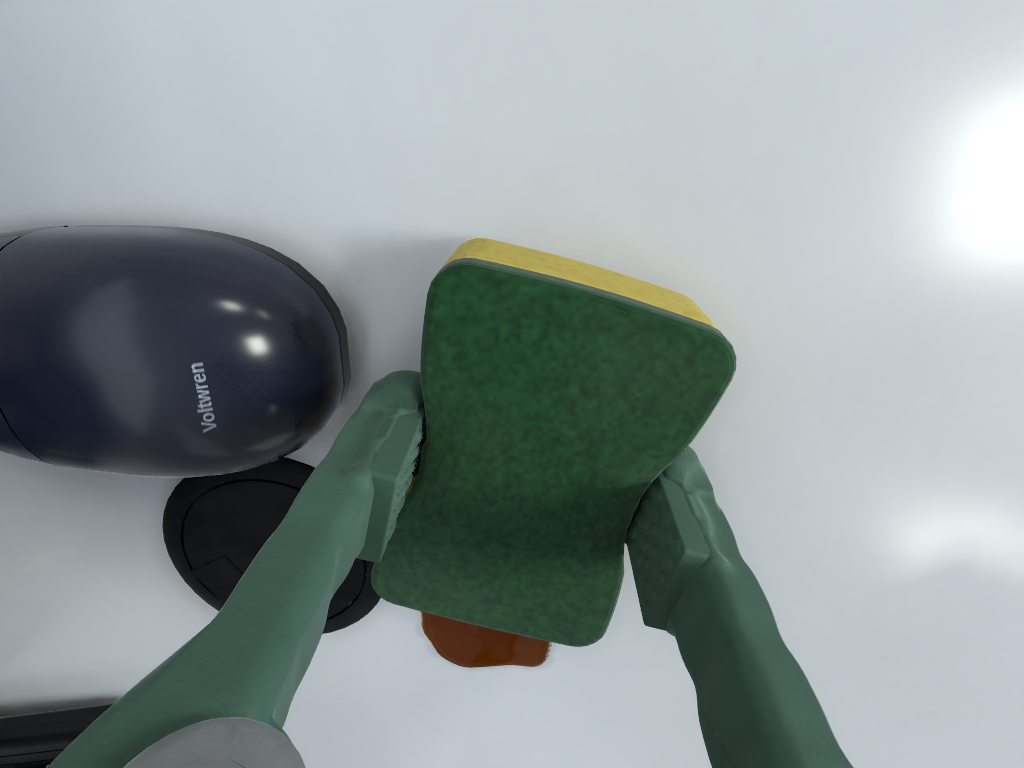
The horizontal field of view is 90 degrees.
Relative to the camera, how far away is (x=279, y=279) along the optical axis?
121 millimetres

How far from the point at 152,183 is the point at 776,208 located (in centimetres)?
15.2

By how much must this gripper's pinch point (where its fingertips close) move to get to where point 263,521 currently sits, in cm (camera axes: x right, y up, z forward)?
(-8.4, -2.5, 3.0)

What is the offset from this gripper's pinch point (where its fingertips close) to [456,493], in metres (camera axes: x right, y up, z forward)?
(-0.018, -0.007, -0.013)

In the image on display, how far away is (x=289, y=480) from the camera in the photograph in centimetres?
15.8

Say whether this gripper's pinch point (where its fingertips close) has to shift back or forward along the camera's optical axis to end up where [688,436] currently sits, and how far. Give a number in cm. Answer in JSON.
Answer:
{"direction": "back", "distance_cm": 2.2}

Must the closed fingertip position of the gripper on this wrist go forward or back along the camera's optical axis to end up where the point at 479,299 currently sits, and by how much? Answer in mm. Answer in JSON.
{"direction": "back", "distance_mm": 33}

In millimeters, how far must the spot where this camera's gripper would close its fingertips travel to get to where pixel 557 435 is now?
23

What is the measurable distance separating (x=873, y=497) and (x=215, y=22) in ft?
0.689

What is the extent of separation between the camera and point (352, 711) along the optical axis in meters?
0.205

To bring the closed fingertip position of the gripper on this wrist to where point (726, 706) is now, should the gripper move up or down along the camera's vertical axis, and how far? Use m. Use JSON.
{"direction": "down", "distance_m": 0.031}

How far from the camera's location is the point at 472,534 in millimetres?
126

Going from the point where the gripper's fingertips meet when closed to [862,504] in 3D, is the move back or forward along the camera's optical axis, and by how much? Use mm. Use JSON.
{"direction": "forward", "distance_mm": 20}

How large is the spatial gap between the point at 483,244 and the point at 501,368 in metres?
0.031

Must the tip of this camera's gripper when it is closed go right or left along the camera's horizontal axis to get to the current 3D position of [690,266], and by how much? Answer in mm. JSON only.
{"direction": "right", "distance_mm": 40}

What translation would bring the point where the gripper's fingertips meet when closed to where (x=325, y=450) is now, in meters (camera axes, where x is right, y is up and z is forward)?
(-0.061, -0.001, 0.022)

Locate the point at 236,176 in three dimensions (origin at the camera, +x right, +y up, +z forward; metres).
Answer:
(-0.067, 0.051, 0.126)

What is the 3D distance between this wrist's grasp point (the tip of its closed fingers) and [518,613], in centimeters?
4.2

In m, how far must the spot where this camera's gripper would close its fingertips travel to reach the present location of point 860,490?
0.100

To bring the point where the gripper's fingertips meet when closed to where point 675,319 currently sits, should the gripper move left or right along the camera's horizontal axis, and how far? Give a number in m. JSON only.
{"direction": "right", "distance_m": 0.028}
